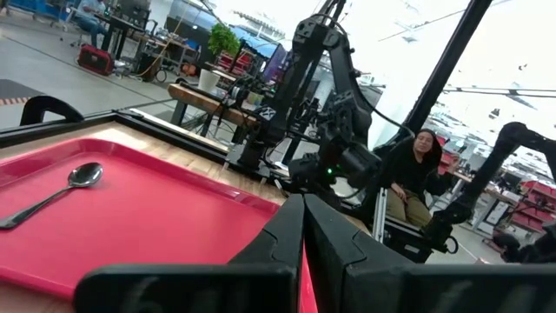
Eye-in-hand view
[INFO] gripper lateral delta to the glossy red plastic tray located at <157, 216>: left: 20.2 cm
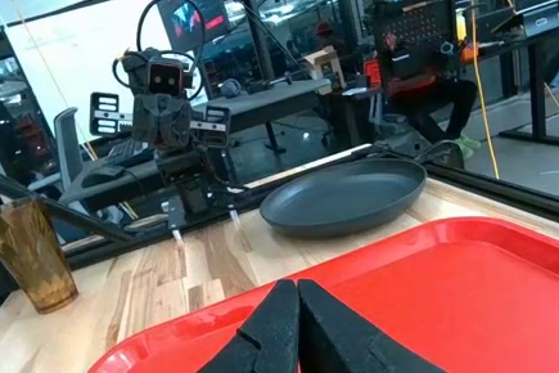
[INFO] gripper lateral delta to the tray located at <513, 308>: right: 20.2 cm
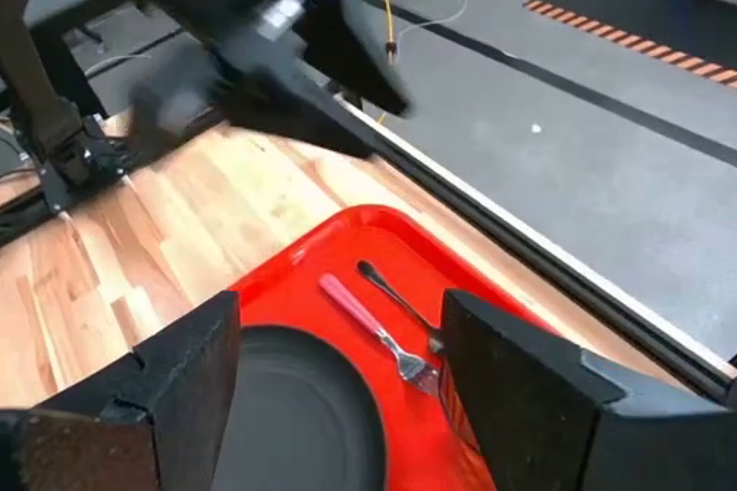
[INFO] gripper lateral delta to the fork located at <417, 372>: right: 10.3 cm
